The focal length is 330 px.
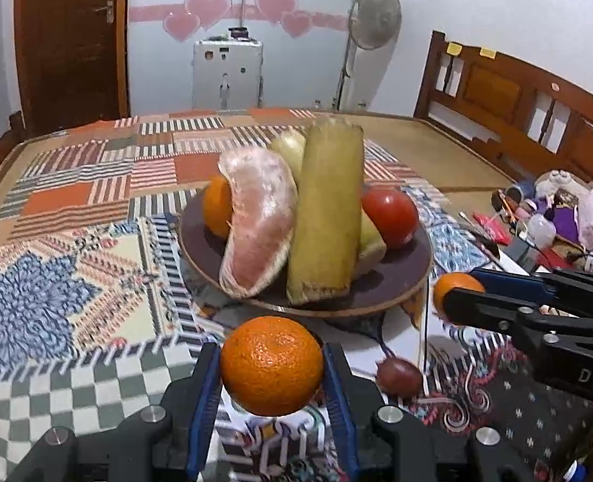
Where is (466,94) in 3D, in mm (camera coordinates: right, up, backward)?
(815, 708, -1318)

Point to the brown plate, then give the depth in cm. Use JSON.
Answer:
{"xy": [413, 276], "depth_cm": 21.9}

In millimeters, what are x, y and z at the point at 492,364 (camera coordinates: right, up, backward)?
(137, -81, -189)

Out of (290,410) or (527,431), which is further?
(527,431)

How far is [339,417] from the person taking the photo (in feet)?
0.261

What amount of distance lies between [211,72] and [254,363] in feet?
5.755

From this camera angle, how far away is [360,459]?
0.063m

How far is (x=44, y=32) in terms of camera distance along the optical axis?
1533mm

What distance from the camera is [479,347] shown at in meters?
0.201

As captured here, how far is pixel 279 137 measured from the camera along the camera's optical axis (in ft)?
0.765

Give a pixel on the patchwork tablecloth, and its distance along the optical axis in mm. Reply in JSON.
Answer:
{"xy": [20, 297], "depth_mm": 182}

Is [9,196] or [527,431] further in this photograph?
[9,196]

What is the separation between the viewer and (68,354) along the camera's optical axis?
0.513 ft

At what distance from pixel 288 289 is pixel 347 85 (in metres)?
2.114

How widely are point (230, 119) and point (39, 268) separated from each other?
40.86 inches

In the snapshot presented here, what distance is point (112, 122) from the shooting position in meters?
1.055

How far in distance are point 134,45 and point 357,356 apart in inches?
81.82

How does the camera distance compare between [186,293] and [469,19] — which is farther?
[469,19]

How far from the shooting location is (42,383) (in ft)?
0.444
